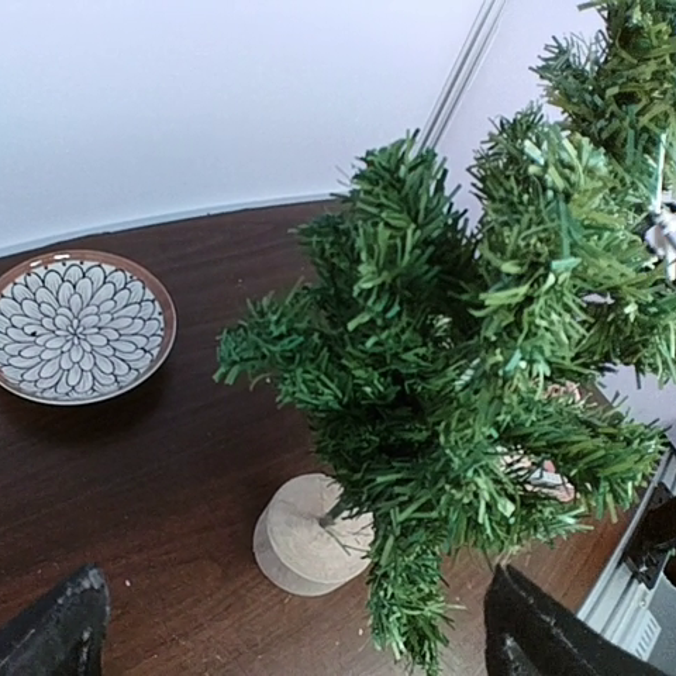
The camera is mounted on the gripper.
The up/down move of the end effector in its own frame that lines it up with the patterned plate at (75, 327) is 77 millimeters down.
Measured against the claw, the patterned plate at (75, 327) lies left.
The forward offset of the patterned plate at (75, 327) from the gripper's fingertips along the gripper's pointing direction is 361 millimeters.
